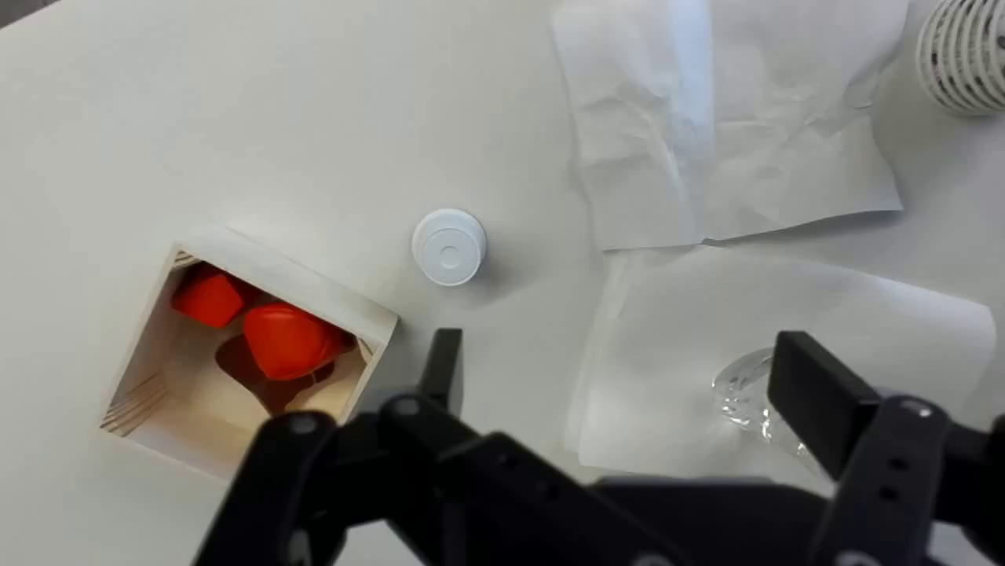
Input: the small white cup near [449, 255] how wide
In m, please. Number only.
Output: 0.048
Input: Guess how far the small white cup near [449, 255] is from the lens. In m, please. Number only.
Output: 0.350
